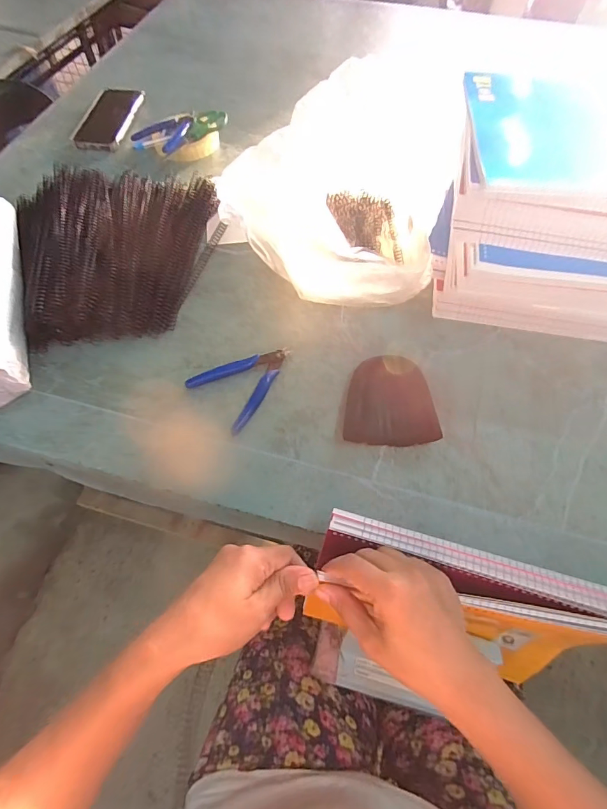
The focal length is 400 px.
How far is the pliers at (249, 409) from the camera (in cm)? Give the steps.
Edges: (185, 385), (286, 354)
True size across the view ≈ 12.1 cm
Size in the image = √((286 - 185)² + (385 - 354)²) = 106 px
Depth = focal length × true size / size in the image = 400 × 12.1 / 106 = 45.7 cm
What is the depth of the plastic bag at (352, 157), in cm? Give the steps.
Edges: (350, 57), (349, 306)
True size across the view ≈ 32.7 cm
Size in the image = √((350 - 349)² + (306 - 57)²) = 249 px
Depth = focal length × true size / size in the image = 400 × 32.7 / 249 = 52.5 cm
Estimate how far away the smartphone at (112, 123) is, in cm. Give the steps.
Edges: (127, 89), (90, 149)
True size across the view ≈ 12.6 cm
Size in the image = √((127 - 90)² + (149 - 89)²) = 70 px
Depth = focal length × true size / size in the image = 400 × 12.6 / 70 = 72.0 cm
